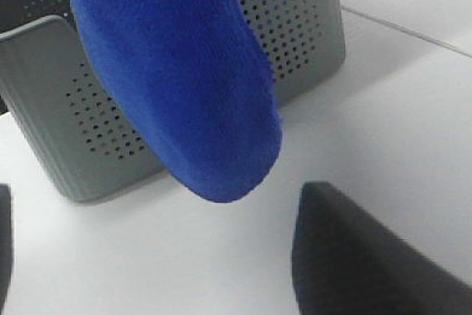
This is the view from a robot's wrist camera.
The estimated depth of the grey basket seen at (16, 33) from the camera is 45.6 cm.
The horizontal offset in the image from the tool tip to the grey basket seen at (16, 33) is 9.5 cm left.
